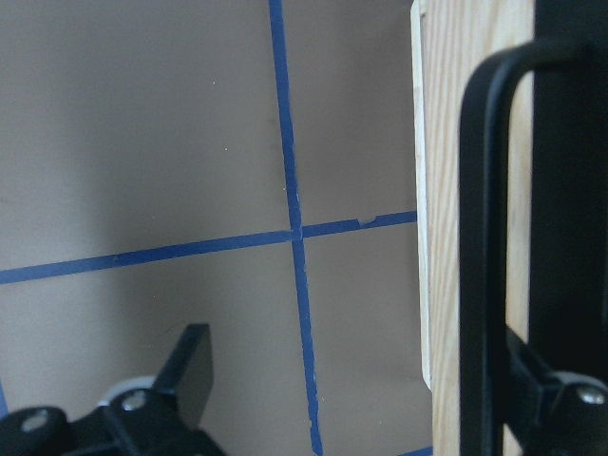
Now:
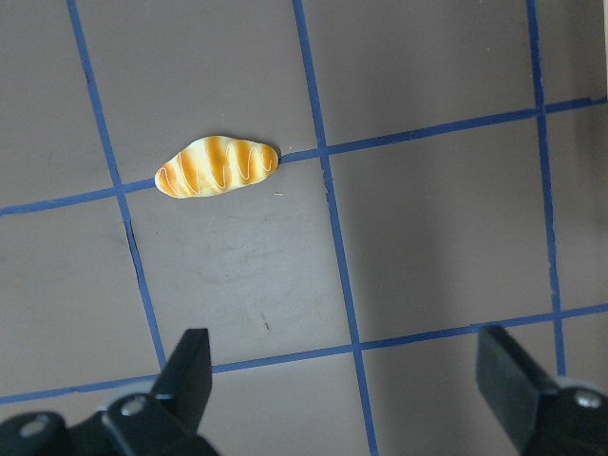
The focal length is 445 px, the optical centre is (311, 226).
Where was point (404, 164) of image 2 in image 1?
[105, 299]
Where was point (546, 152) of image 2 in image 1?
[304, 285]
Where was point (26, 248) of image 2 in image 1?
out of view
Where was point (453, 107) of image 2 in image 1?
[178, 223]
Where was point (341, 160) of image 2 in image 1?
[2, 291]
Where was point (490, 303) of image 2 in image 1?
out of view
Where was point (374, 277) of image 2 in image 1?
out of view
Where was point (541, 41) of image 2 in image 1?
[297, 145]
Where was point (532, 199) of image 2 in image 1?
[287, 342]
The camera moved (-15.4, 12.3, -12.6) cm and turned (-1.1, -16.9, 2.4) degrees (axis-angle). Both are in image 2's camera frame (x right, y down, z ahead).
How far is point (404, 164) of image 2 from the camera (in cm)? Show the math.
Match in image 1: (105, 299)
Lens distortion: small
Without the rotation = (105, 299) rotated by (1.1, 16.9, -2.4) degrees = (252, 290)
Disparity in x = 252 − 404 = -152 px
Pixels from centre = 252 − 311 = -59 px
Depth = (focal length × move right − pixels from centre × move ahead) / disparity = (445 × (-15.4) − (-59) × (-12.6)) / (-152) = (-6853 − 743.4) / (-152) = -7596.4 / (-152) = 50.0 cm
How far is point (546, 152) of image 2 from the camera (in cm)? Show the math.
Match in image 1: (304, 285)
Lens distortion: small
Without the rotation = (304, 285) rotated by (1.1, 16.9, -2.4) degrees = (441, 276)
Disparity in y = 276 − 152 = 124 px
Pixels from centre = 276 − 226 = 50 px
Depth = (focal length × move down − pixels from centre × move ahead) / disparity = (445 × 12.3 − 50 × (-12.6)) / 124 = (5473.5 − (-630)) / 124 = 6103.5 / 124 = 49.2 cm
